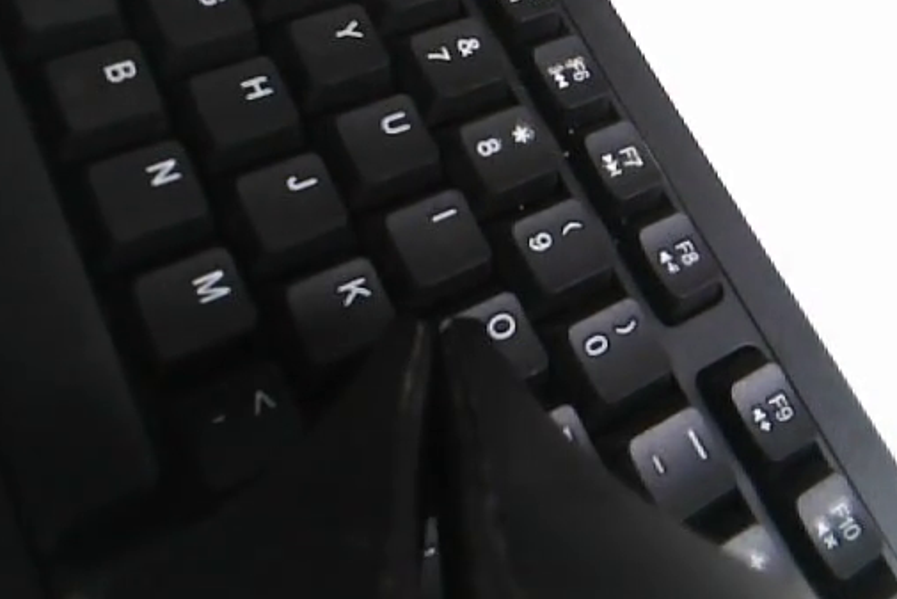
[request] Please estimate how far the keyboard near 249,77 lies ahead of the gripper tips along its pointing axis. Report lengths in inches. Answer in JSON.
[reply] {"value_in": 1.6}
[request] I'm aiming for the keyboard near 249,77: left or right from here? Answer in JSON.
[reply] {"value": "left"}
